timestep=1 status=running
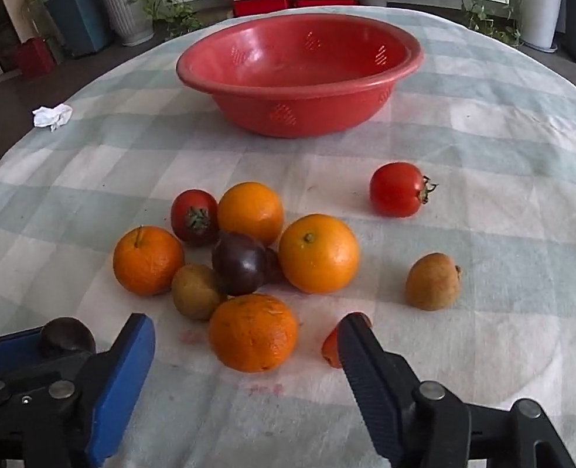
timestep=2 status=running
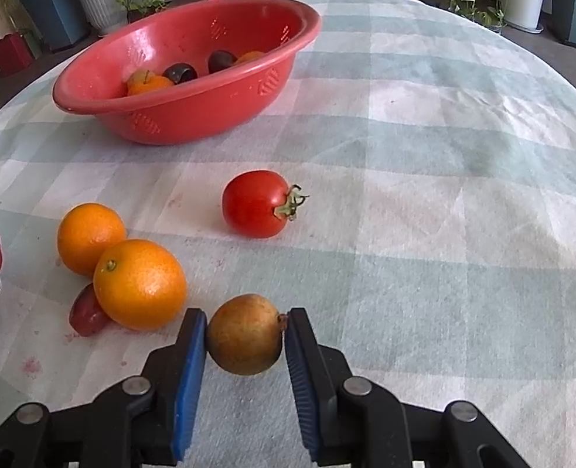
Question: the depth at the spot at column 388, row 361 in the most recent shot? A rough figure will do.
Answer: roughly 130 mm

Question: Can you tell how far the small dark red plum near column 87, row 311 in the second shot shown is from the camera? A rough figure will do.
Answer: roughly 139 mm

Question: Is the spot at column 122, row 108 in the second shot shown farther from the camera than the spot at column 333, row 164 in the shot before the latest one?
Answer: no

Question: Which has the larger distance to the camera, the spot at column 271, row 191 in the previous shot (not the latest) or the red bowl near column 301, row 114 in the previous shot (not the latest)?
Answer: the red bowl near column 301, row 114 in the previous shot (not the latest)

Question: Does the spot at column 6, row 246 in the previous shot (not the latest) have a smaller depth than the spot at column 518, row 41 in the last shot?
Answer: yes

